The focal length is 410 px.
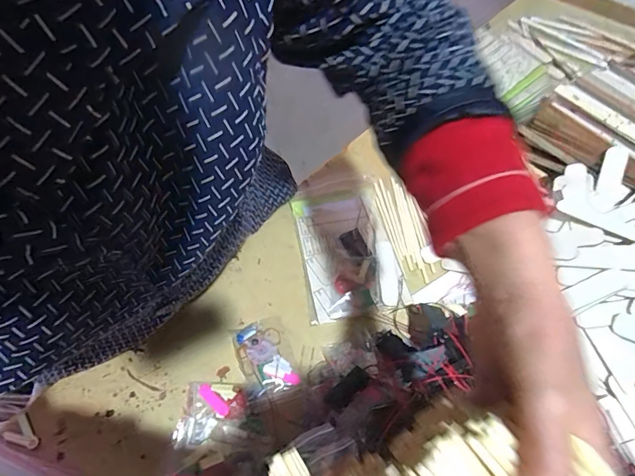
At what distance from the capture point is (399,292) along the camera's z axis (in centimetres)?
60.6

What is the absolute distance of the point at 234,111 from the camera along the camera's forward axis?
20.6 cm

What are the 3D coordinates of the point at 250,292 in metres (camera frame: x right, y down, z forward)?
(-0.098, 0.080, 0.607)

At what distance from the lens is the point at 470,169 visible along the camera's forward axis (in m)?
0.27

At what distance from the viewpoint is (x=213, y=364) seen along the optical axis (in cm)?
55.6

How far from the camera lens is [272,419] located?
0.51m

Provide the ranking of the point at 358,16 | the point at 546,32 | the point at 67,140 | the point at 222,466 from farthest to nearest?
1. the point at 546,32
2. the point at 222,466
3. the point at 358,16
4. the point at 67,140

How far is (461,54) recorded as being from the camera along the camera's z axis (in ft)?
0.94

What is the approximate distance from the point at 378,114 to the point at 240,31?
0.16 metres

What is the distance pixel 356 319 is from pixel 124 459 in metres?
0.34

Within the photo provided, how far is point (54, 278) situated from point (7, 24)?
120mm

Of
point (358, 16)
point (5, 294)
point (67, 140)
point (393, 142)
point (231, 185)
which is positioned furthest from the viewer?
point (393, 142)

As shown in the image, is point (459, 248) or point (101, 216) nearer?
point (101, 216)

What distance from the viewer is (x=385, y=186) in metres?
0.70

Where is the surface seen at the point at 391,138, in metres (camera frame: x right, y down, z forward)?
(0.057, -0.077, 0.317)

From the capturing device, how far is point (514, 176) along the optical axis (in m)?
0.26

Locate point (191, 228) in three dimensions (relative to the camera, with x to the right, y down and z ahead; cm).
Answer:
(-7.9, -0.6, 25.8)

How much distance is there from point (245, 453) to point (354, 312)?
22.8 cm

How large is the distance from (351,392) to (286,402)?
3.36 inches

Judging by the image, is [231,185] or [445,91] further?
[445,91]

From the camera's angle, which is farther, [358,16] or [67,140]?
[358,16]

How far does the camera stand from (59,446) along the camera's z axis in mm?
503

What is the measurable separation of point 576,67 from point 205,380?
35.40 inches
